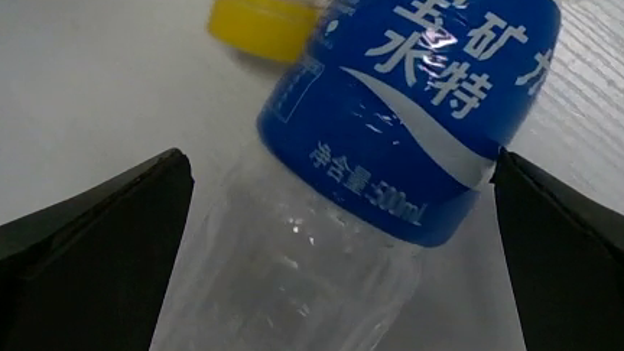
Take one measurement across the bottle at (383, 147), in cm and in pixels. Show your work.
Physical size ≈ 5.7 cm
Edges: (279, 84), (471, 200)
Apparent size = √((471 - 279)² + (200 - 84)²) = 224 px
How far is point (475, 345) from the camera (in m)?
0.188
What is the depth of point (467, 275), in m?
0.188
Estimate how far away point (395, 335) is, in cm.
19.2
